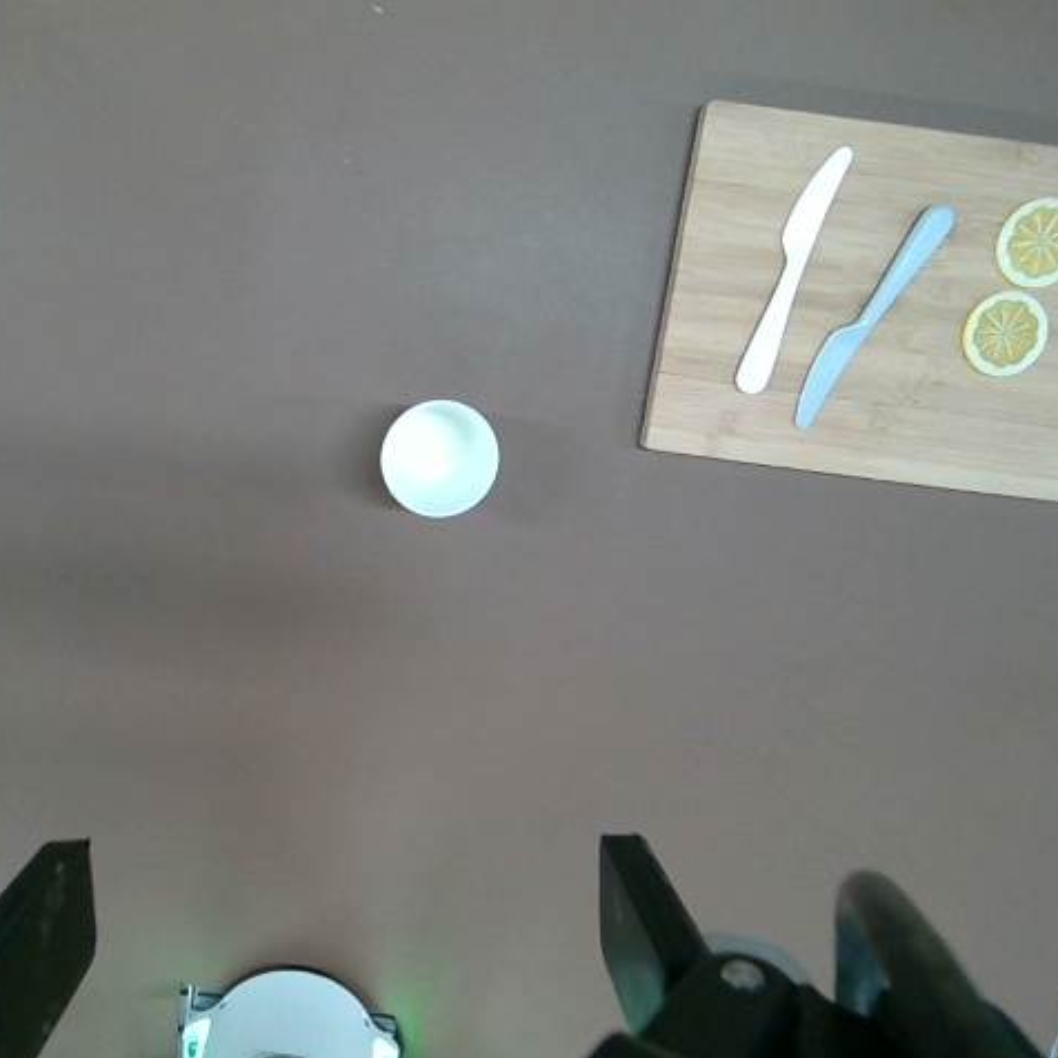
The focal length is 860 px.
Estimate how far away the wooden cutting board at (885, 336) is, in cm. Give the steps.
Physical size ≈ 24.1 cm
Opposite edges: (867, 476), (914, 130)
Size in pixels = √((914 − 867)² + (476 − 130)²) = 349 px
Depth = focal length × physical size ÷ size in pixels = 860 × 24.1 ÷ 349 = 59.4 cm
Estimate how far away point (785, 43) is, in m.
0.582
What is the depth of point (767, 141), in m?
0.590
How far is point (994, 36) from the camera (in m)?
0.581
